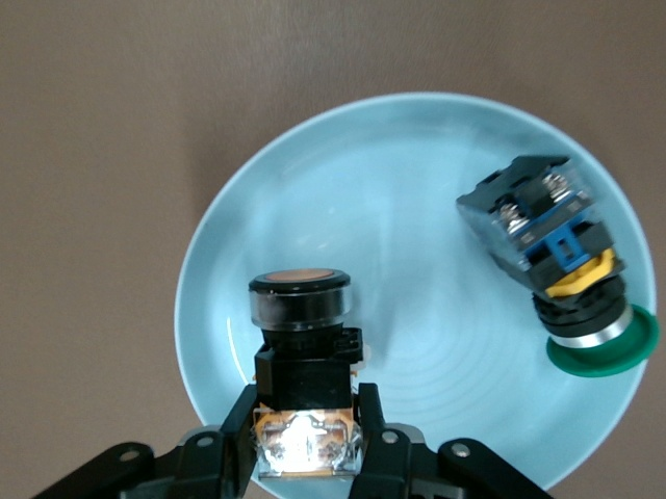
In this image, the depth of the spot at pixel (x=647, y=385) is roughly 18.4 centimetres.
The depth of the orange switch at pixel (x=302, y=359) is 13.4 centimetres.
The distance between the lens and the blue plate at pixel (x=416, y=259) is 16.8 centimetres.
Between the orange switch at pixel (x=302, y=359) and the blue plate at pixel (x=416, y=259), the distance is 6.5 centimetres.
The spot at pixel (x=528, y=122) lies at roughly 13.3 centimetres from the camera.
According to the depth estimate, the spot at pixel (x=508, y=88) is 15.1 centimetres from the camera.
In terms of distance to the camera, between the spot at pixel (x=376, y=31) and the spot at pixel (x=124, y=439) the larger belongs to the spot at pixel (x=124, y=439).
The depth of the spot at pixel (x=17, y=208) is 16.7 centimetres.
